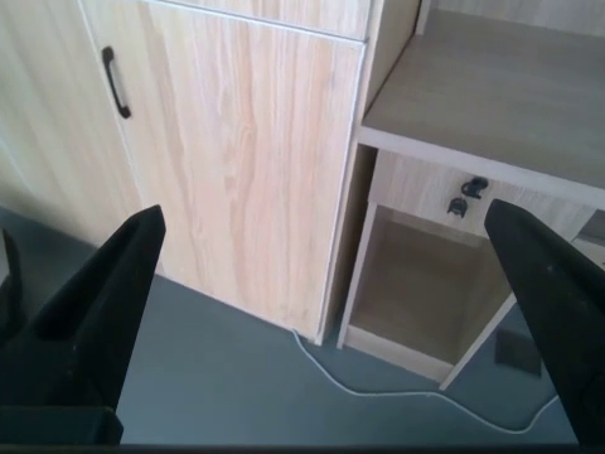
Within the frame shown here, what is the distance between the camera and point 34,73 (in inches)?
30.22

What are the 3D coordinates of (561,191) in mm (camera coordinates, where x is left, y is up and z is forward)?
(-322, 44, 534)

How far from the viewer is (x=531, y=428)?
0.989 m

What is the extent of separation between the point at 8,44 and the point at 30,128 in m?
0.202

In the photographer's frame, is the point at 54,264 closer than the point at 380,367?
No

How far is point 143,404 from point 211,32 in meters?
0.837

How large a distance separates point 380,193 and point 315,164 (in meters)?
0.110

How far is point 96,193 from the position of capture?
971 millimetres

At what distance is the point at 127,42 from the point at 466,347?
2.828 ft

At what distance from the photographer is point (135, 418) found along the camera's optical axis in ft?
3.112

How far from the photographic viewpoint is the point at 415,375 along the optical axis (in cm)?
104.9

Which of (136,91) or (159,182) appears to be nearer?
(136,91)

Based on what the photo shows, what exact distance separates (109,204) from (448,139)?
778mm

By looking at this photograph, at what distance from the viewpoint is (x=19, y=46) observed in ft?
2.406

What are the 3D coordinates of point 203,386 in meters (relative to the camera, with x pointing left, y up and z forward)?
(0.243, -0.391, 1.001)

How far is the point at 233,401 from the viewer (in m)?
0.984

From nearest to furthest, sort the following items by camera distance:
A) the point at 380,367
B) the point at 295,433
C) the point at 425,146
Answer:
the point at 425,146 < the point at 295,433 < the point at 380,367

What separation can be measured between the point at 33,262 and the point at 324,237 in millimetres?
962

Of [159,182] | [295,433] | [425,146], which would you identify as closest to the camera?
[425,146]

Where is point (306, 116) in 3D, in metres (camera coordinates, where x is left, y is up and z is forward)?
(-0.005, 0.158, 0.601)

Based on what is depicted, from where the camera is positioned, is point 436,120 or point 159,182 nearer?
point 436,120

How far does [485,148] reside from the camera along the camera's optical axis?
558 mm

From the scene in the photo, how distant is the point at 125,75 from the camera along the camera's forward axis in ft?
2.220
